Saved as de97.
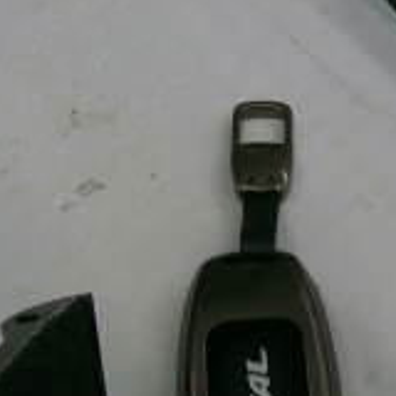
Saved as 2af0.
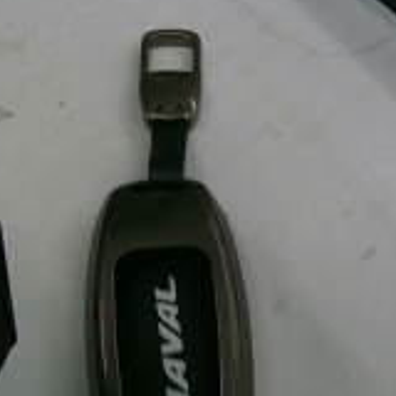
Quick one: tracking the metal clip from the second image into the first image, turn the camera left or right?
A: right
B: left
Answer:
A
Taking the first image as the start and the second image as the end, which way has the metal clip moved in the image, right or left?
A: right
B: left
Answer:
B
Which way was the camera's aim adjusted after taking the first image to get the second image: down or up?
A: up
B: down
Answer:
B
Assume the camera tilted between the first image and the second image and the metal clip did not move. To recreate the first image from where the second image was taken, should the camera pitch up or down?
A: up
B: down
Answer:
A
